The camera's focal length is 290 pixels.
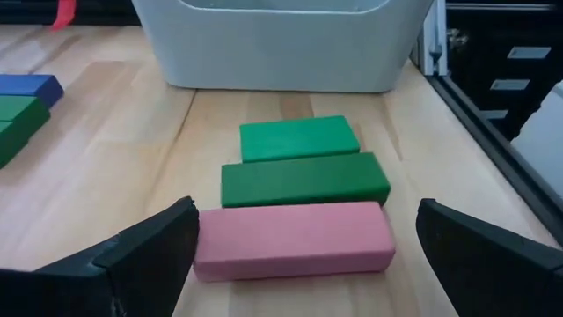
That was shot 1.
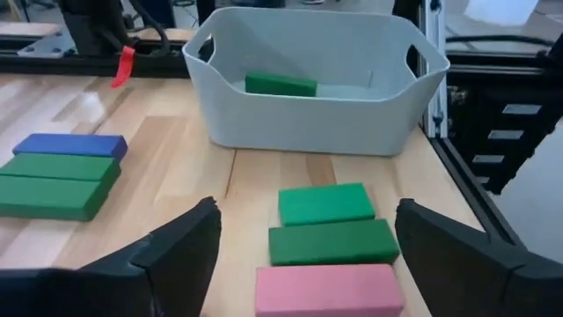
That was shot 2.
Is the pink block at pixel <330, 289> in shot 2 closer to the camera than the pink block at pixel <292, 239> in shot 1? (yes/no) no
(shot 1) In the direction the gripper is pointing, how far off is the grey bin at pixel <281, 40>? 0.096 meters
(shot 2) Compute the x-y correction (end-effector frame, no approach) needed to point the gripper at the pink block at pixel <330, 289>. 0.014 meters to the right / 0.057 meters down
